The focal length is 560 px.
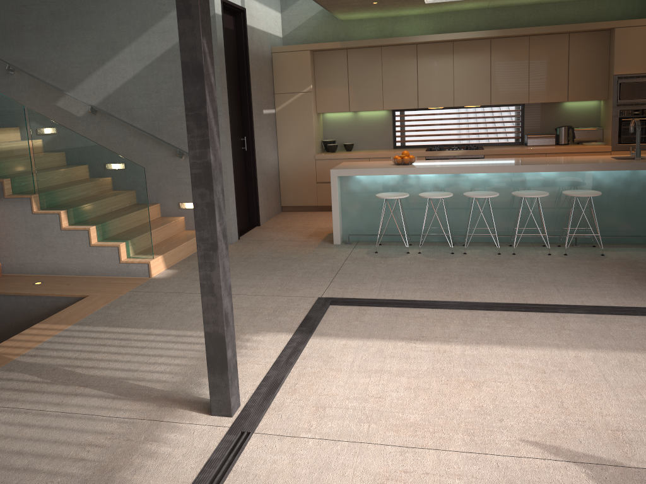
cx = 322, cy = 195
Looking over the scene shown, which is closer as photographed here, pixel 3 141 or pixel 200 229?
pixel 200 229

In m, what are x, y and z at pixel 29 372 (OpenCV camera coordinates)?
(-1.92, 1.16, 3.65)

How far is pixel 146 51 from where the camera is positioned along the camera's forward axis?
6.78 meters

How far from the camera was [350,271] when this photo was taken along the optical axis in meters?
5.52

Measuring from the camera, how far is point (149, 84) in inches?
269

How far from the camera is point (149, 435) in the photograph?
2870 mm

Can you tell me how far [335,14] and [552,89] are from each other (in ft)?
10.8

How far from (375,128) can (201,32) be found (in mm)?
6449

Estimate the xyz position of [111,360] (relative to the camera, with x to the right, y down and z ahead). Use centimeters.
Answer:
(-143, 112, 377)

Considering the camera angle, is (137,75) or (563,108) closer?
(137,75)

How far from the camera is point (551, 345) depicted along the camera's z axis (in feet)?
12.2

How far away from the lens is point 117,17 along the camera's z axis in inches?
267

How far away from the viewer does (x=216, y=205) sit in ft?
9.27

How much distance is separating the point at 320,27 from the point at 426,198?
3.85 meters

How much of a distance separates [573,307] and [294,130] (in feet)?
17.3

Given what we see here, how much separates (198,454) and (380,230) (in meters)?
3.93

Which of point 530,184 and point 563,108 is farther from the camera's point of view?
point 563,108

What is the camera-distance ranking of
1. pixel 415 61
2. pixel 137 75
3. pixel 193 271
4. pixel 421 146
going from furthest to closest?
pixel 421 146 → pixel 415 61 → pixel 137 75 → pixel 193 271

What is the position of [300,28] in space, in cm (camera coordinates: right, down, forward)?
(-36, -268, 898)

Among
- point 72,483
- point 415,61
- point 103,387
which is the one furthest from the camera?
point 415,61

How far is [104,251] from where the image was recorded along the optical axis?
5.72 m

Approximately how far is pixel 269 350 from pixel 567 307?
2.32 meters

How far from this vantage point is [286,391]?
10.8ft
